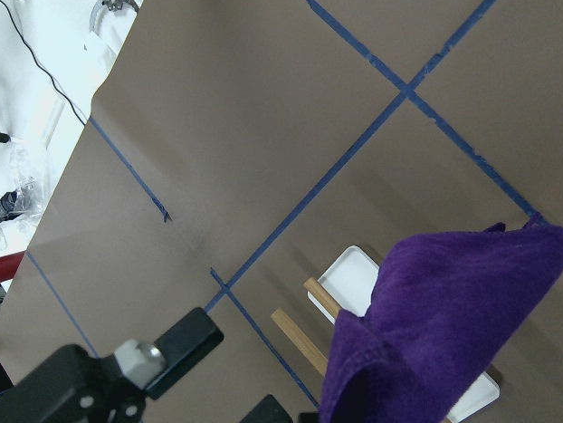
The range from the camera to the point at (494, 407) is 0.491 metres.
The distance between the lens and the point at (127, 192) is 0.747 metres.
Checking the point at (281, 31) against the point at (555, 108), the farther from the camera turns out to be the point at (281, 31).
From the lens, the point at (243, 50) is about 0.572 metres away.
